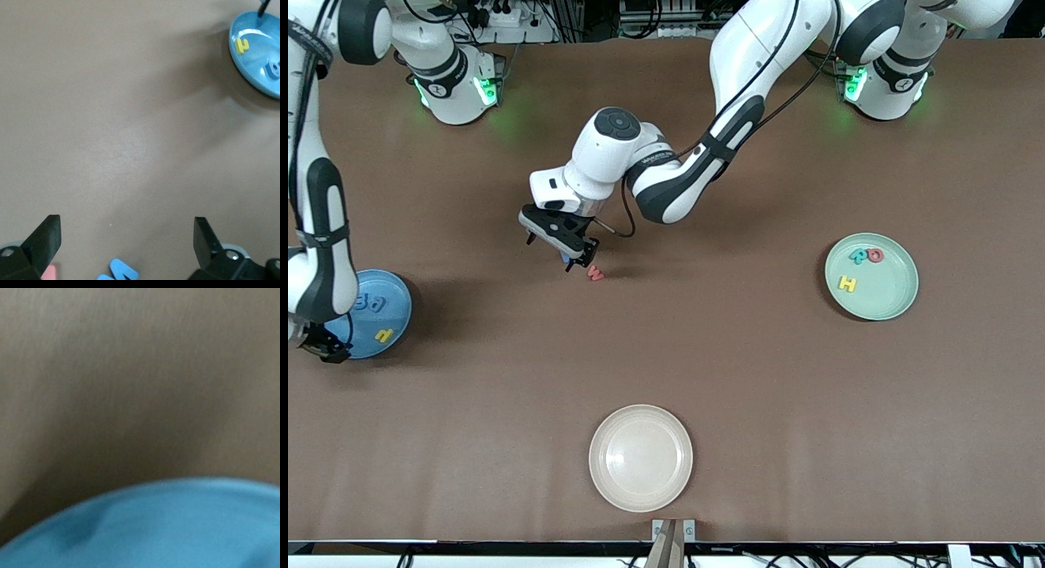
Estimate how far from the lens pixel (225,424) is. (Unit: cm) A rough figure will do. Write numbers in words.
nineteen centimetres

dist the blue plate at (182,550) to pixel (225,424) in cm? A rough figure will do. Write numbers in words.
five centimetres

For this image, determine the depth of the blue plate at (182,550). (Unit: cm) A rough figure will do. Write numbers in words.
nineteen centimetres

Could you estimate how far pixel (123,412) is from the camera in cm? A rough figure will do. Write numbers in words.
eighteen centimetres

